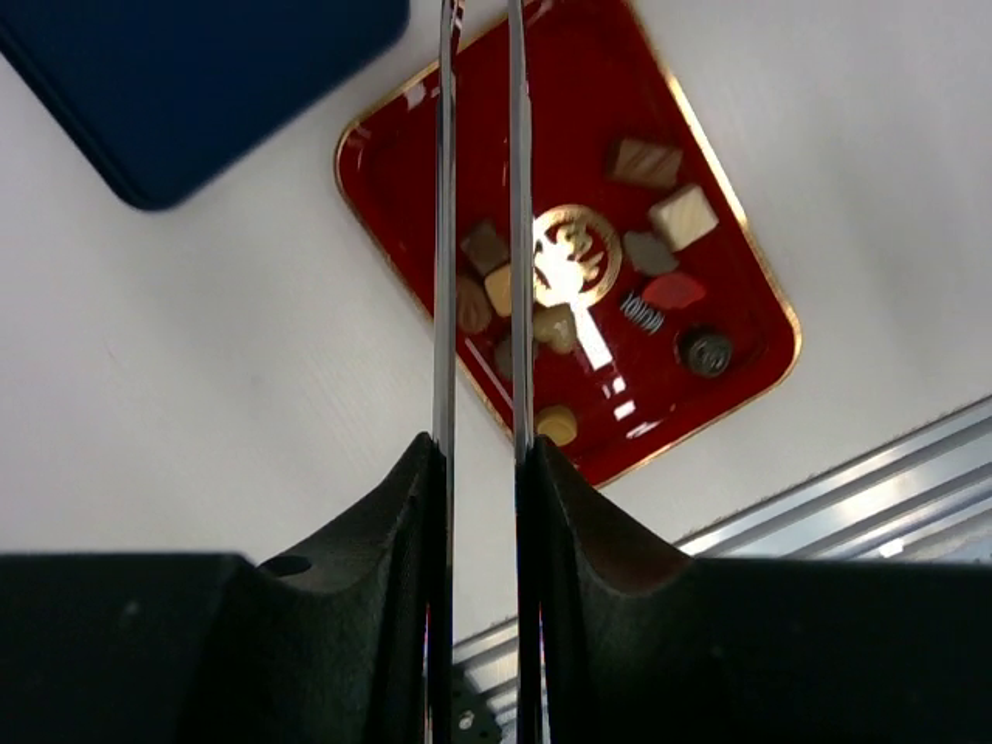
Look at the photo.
Tell me the move, in the camera's own directions (left/right, up/down, forward/back), that brings the tan square at pixel (x=684, y=217) to where the tray at pixel (x=600, y=89) is.
0.044 m to the left, 0.065 m up, 0.003 m back
Is the tan square at pixel (x=684, y=217) over 0.05 m across? Return a boolean.
false
